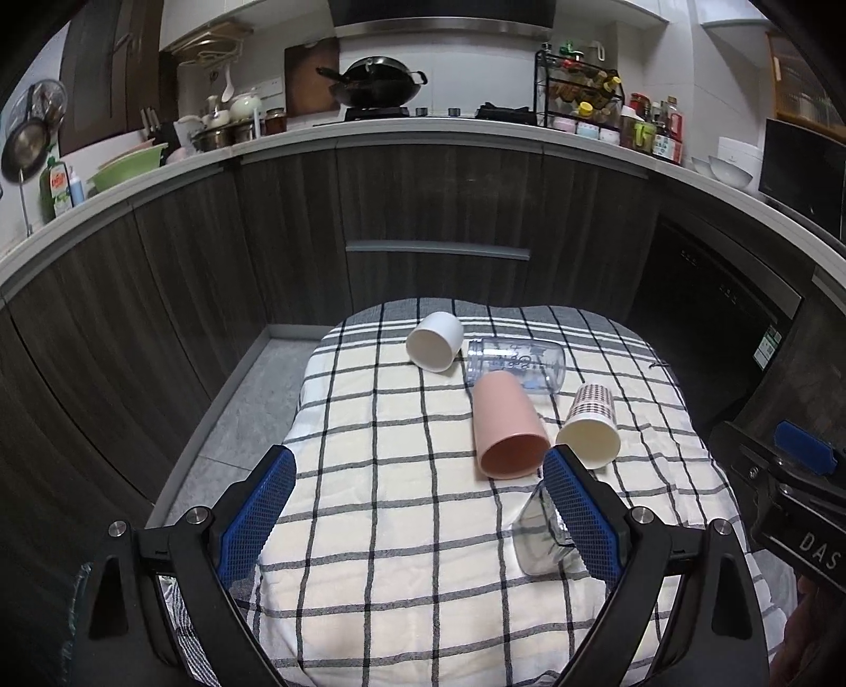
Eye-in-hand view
(1) Guess how far the white cup seen at <433, 344> is from the lens.
Solution: 16.7 inches
(2) What width must the gripper clear to close on the white cup seen at <433, 344>?
Solution: 3.3 inches
(3) If you measured from the camera, would the pink cup seen at <524, 449> or the checked cloth be closer?
Solution: the checked cloth
